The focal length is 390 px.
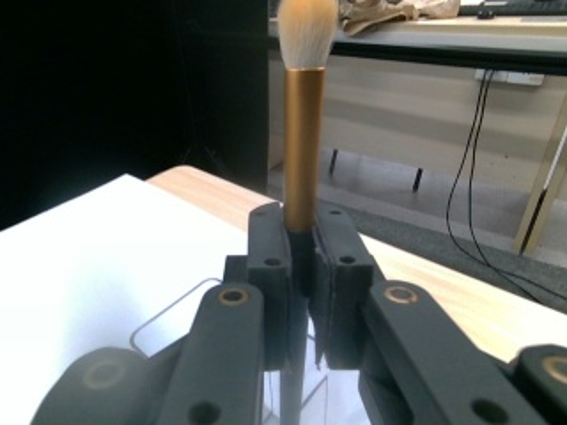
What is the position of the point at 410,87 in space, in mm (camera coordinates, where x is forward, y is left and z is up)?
(1355, -436, 432)

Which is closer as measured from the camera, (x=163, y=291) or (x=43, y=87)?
(x=163, y=291)

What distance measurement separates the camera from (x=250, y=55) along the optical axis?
122.6 cm

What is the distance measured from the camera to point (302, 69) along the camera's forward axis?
7.9cm

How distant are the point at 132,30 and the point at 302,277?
1430 mm

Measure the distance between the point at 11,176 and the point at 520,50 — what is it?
4.345 feet

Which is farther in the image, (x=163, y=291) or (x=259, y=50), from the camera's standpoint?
(x=259, y=50)

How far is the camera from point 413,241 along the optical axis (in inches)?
59.43

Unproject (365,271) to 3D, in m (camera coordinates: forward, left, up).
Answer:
(0.078, -0.016, -0.012)

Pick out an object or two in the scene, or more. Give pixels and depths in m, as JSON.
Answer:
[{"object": "makeup brush", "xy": [303, 115], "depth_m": 0.083}]

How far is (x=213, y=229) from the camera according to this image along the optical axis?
443 mm

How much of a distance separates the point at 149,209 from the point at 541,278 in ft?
4.403

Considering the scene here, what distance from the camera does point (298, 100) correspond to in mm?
82

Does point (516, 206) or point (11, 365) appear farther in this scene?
point (516, 206)

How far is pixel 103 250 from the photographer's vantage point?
0.416 metres

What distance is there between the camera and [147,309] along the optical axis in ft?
1.119

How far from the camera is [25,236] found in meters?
0.443

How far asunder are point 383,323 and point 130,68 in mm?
1442
